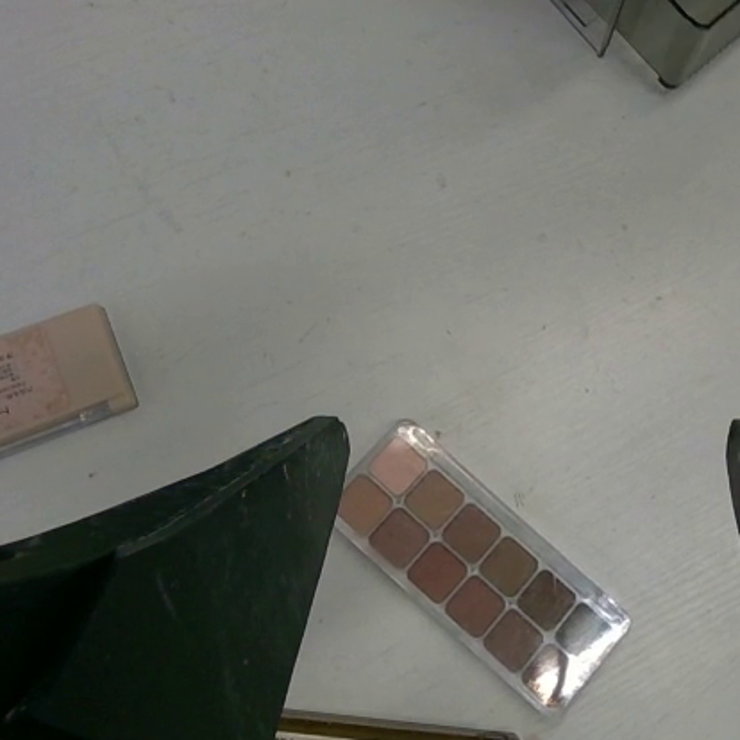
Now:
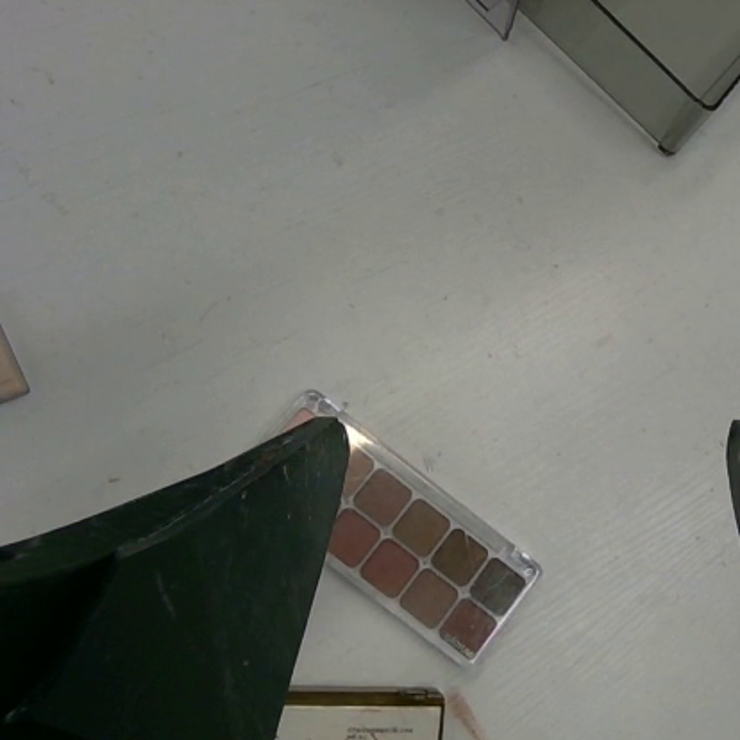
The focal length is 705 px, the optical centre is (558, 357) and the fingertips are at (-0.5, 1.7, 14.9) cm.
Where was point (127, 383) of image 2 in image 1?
[228, 401]
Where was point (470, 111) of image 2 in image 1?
[570, 133]
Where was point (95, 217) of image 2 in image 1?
[206, 234]
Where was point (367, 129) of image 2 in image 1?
[470, 150]
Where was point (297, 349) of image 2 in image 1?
[393, 375]
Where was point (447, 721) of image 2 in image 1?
out of view
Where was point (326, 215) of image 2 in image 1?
[428, 238]
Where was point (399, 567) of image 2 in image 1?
[485, 606]
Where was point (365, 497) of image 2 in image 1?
[453, 532]
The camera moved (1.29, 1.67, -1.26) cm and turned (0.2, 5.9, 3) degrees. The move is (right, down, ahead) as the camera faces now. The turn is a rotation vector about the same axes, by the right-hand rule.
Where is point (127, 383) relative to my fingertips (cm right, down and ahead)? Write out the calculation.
In image 1: (228, 401)
Lens distortion: small
Without the rotation = (228, 401) rotated by (-0.2, -5.9, -3) degrees = (138, 426)
Disparity in y = 426 - 383 = 43 px
Pixels from centre = 426 - 357 = 69 px
Depth = (focal length · move down - pixels from centre · move ahead) / disparity = (705 · 1.67 - 69 · (-1.26)) / 43 = (1177.35 - (-86.94)) / 43 = 1264.29 / 43 = 29.4 cm
Right of the camera ≈ -18.2 cm
Down from the camera ≈ 1.1 cm
From the fingertips = (right, down, depth) - fingertips = (-18.2, 1.1, 29.4) - (-0.5, 1.7, 14.9) = (-17.7, -0.6, 14.5) cm
Is that point where the fingertips would close? no
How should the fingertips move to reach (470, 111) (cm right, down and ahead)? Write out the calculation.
In image 1: (570, 133)
Lens distortion: small
Without the rotation = (570, 133) rotated by (-0.2, -5.9, -3) degrees = (486, 136)
Disparity in y = 136 - 111 = 25 px
Pixels from centre = 136 - 357 = -221 px
Depth = (focal length · move down - pixels from centre · move ahead) / disparity = (705 · 1.67 - (-221) · (-1.26)) / 25 = (1177.35 - 278.46) / 25 = 898.89 / 25 = 36.0 cm
Right of the camera = (x - centre x) · depth / focal length = (470 - 558) · 36.0 / 705 = -4.5 cm
Down from the camera = (y - centre y) · depth / focal length = (111 - 357) · 36.0 / 705 = -12.6 cm
From the fingertips = (right, down, depth) - fingertips = (-4.5, -12.6, 36.0) - (-0.5, 1.7, 14.9) = (-4.0, -14.3, 21.1) cm
Is that point where the fingertips would close? no
